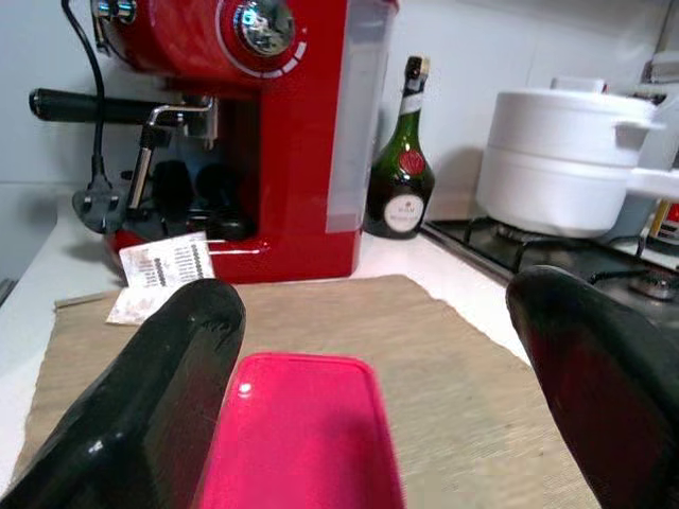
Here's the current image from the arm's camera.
Compute the depth of pixel (x=142, y=367) in camera coordinates. I need it in cm. Roughly is fine.
6

For this image, is the camera closer to pixel (x=109, y=38) or not, when compared with pixel (x=69, y=354)? Answer yes or no.
No

Work out whether pixel (x=491, y=428) or the mat near (x=447, y=371) is the more distant one.
mat near (x=447, y=371)

If you measured from the camera, would pixel (x=484, y=252) or pixel (x=423, y=411) be closer?
pixel (x=423, y=411)

I need to know if pixel (x=183, y=66) is closer than 20 centimetres to the camera. Answer yes or no.
No

